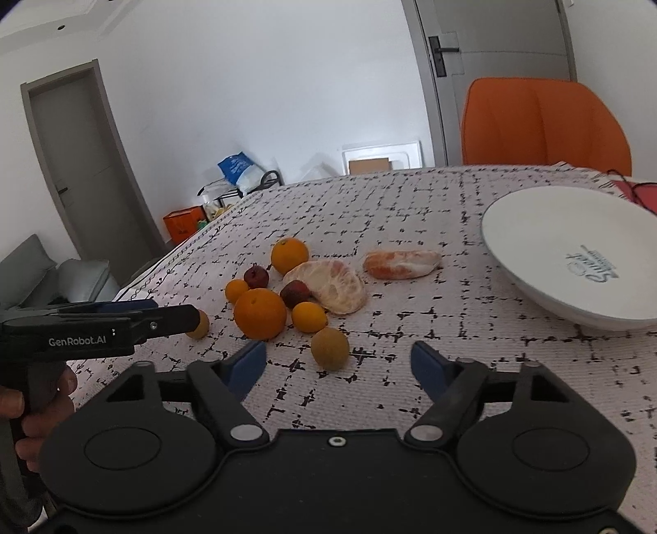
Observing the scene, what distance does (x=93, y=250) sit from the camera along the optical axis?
187.9cm

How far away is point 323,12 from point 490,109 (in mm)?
1306

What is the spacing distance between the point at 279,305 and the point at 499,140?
0.623 metres

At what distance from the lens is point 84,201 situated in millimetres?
1765

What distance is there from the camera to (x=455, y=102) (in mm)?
1323

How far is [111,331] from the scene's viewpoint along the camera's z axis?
12.8 centimetres

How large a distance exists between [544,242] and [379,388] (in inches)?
7.82

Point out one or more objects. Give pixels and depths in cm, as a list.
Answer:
- dull yellow-brown round fruit (329, 348): 18.7 cm

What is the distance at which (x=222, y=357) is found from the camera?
0.225m

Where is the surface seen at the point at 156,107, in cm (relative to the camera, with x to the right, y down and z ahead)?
(-143.2, -129.3, 185.2)

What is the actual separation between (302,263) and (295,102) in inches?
65.70

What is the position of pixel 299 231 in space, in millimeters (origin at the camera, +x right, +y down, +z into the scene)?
(-47, -51, 380)

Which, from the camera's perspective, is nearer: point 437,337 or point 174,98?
point 437,337

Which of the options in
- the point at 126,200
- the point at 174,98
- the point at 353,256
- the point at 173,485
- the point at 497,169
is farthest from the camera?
the point at 126,200

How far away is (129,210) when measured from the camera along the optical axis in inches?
85.39

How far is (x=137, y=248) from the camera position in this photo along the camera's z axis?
2.285 metres

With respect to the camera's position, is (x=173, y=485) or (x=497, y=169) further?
(x=497, y=169)

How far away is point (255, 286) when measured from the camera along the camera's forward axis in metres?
0.286
